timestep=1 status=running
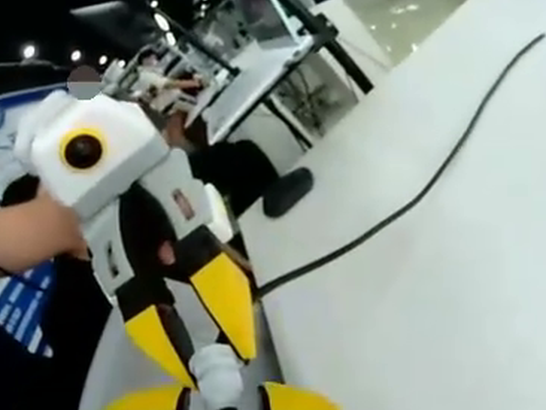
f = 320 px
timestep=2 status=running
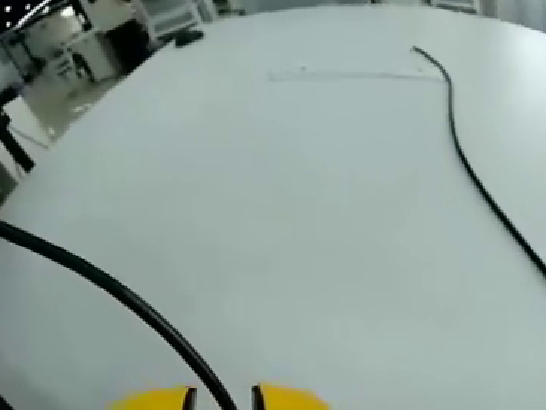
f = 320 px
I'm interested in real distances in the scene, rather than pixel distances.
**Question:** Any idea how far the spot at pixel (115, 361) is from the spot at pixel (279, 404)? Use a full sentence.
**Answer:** Taking depth into account, the spot at pixel (115, 361) and the spot at pixel (279, 404) are 19.3 centimetres apart.

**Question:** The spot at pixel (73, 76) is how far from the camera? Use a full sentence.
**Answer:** The spot at pixel (73, 76) sits 363.9 centimetres from the camera.

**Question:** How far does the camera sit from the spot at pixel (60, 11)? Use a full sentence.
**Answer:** In camera coordinates, the spot at pixel (60, 11) has a depth of 377.7 centimetres.

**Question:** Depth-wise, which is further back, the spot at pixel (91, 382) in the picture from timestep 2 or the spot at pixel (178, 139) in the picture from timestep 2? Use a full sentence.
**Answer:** Of the spot at pixel (91, 382) in the picture from timestep 2 and the spot at pixel (178, 139) in the picture from timestep 2, the one with the larger depth is the spot at pixel (178, 139) in the picture from timestep 2.

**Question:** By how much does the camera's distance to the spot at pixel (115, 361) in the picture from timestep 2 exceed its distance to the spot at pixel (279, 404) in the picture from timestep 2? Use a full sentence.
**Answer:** Along the viewing axis, the spot at pixel (115, 361) in the picture from timestep 2 lies beyond the spot at pixel (279, 404) in the picture from timestep 2 by 12.8 centimetres.

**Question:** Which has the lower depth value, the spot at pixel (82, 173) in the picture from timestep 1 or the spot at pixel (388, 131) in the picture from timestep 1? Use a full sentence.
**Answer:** Between the spot at pixel (82, 173) in the picture from timestep 1 and the spot at pixel (388, 131) in the picture from timestep 1, the one closer to the camera is the spot at pixel (82, 173) in the picture from timestep 1.

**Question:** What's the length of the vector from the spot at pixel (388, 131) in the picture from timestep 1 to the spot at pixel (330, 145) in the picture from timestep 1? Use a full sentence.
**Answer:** Taking depth into account, the spot at pixel (388, 131) in the picture from timestep 1 and the spot at pixel (330, 145) in the picture from timestep 1 are 12.1 centimetres apart.

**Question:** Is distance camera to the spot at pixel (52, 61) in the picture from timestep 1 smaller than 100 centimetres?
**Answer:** No

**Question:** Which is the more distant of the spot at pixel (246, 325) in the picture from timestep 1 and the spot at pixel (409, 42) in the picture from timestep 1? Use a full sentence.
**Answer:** Measured from the camera, the farther of the spot at pixel (246, 325) in the picture from timestep 1 and the spot at pixel (409, 42) in the picture from timestep 1 is the spot at pixel (409, 42) in the picture from timestep 1.

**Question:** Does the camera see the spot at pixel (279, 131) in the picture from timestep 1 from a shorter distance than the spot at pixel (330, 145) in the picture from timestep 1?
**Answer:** No

